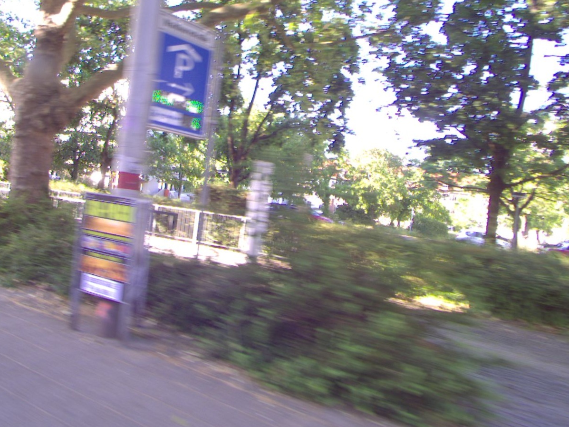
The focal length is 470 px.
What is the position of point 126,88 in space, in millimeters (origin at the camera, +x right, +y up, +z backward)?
(-1430, 1084, -4113)

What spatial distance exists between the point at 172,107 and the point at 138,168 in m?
2.73

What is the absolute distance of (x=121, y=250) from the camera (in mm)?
3950

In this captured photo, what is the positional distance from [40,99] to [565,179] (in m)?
23.2

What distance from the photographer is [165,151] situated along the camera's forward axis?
146ft

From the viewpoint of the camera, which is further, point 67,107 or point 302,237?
point 67,107

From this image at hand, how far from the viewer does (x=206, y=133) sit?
22.8ft

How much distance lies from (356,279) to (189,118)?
146 inches

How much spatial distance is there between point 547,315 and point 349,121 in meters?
13.3

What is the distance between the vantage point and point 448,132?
1476cm

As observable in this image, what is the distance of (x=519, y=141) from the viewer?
13154 millimetres

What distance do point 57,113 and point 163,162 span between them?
1531 inches

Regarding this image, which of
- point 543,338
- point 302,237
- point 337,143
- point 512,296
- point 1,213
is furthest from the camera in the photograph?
point 337,143

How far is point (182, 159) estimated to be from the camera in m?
49.7

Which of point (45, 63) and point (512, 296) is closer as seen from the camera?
point (45, 63)

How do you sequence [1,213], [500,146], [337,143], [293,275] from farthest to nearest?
[337,143]
[500,146]
[1,213]
[293,275]

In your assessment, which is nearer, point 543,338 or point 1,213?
point 1,213

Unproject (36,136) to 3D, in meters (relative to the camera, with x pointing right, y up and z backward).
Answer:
(-3.88, 1.15, -7.02)

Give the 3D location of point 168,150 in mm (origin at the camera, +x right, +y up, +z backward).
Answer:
(-11295, 5813, -44449)

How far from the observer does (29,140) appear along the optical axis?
22.9 feet

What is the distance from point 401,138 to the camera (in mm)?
14864

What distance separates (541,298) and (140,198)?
6983 mm

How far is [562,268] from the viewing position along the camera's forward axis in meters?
9.23
